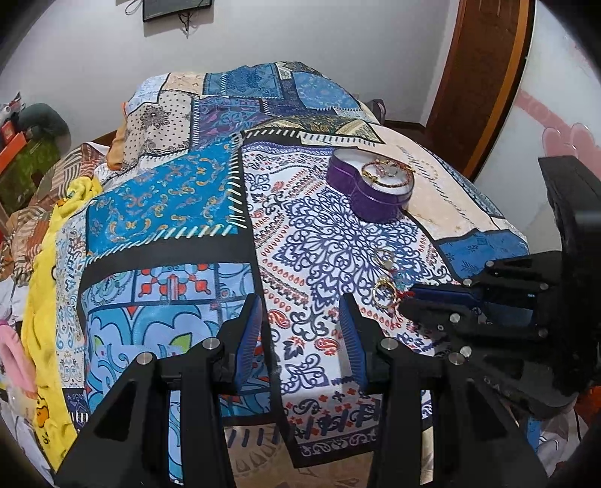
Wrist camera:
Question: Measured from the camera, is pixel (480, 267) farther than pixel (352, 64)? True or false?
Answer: false

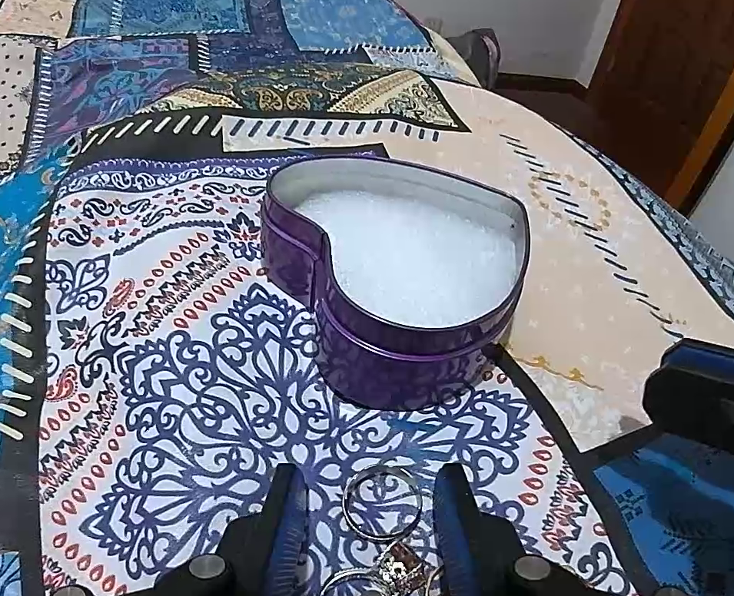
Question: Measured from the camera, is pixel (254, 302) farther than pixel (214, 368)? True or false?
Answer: true

